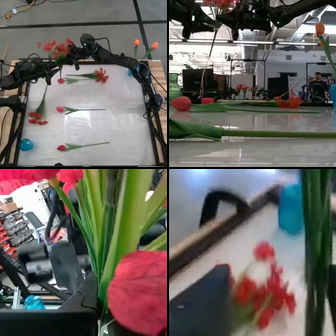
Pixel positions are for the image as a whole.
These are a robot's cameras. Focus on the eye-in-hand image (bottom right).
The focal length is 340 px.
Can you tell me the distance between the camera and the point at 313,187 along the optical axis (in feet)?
0.303

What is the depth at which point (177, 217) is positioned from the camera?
7.048 ft

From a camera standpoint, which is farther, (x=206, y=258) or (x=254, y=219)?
(x=254, y=219)

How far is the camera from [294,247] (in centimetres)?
64.7

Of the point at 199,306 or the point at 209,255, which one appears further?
the point at 209,255

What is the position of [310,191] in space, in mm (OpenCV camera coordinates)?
(16, -17, 93)

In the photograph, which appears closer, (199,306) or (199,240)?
(199,306)

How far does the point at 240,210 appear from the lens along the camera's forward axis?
674 millimetres

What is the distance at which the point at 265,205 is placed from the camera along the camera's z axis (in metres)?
0.744

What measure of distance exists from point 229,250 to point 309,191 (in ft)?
1.641

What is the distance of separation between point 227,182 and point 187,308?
2.748 meters

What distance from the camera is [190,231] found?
6.748ft

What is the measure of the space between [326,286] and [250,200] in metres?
0.625

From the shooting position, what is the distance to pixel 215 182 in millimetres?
2692

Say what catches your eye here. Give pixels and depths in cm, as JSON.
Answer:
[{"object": "stem", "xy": [322, 239], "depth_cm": 9.9}]

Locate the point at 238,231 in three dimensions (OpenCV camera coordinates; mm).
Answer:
(-28, -40, 640)

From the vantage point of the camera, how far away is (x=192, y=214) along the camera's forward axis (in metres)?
2.224

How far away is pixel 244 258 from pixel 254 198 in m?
0.202
